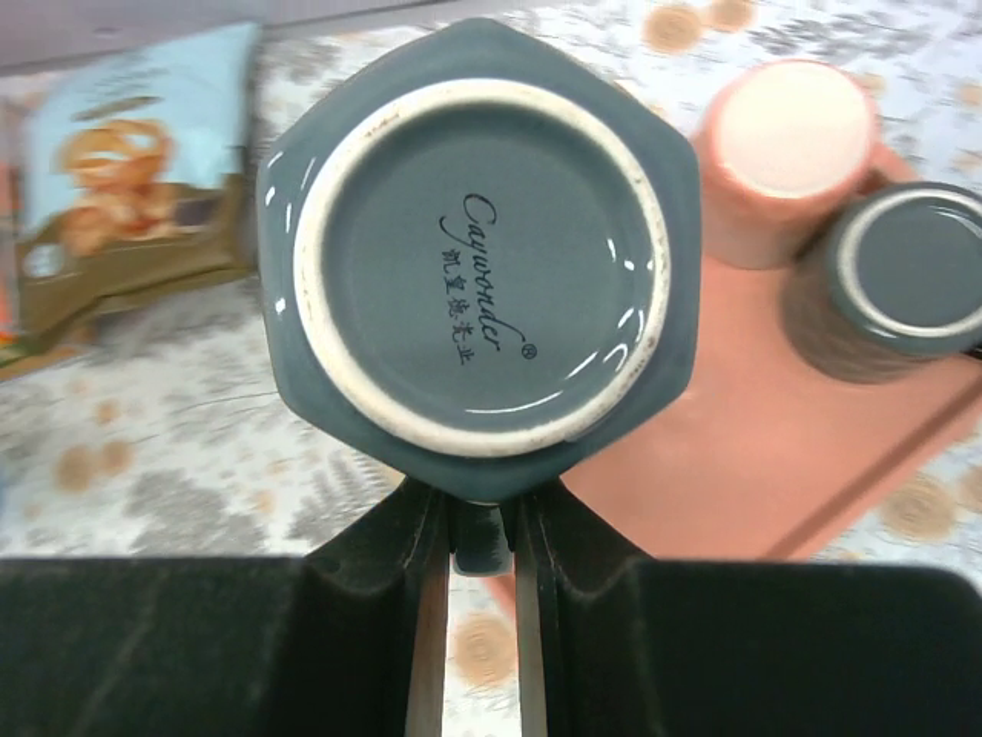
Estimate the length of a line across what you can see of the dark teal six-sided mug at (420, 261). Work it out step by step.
True span ≈ 5.6 cm
Endpoints: (261, 261), (698, 261)
Span in pixels = 698 − 261 = 437 px
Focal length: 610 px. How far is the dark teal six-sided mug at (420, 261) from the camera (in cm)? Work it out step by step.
Distance = focal length × true span / span in pixels = 610 × 5.6 / 437 = 7.8 cm
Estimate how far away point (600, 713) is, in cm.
4.6
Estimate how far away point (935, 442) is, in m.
0.324
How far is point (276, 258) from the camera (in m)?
0.075
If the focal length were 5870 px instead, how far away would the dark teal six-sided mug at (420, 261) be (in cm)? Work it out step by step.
Distance = focal length × true span / span in pixels = 5870 × 5.6 / 437 = 75.2 cm
